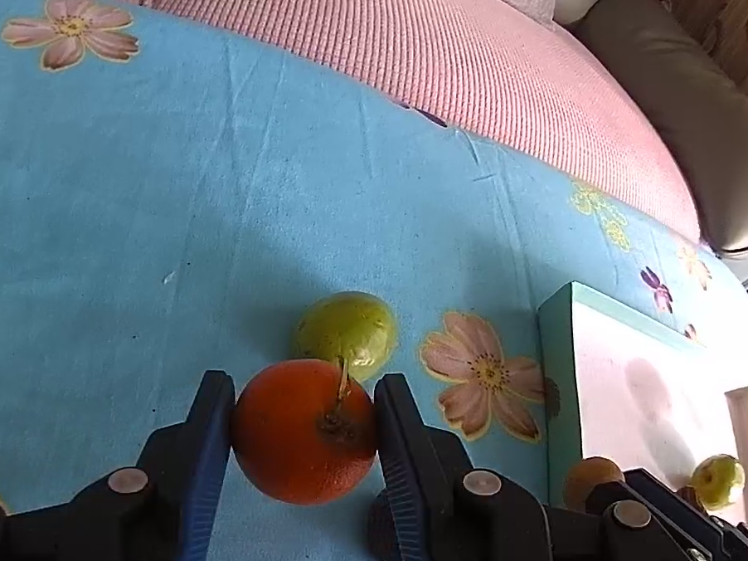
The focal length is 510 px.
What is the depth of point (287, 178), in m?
0.268
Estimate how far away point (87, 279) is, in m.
0.192
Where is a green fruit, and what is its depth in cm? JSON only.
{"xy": [352, 327], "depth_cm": 19.4}
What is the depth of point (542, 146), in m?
0.447
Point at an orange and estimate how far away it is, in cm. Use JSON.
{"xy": [300, 428], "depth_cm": 10.8}
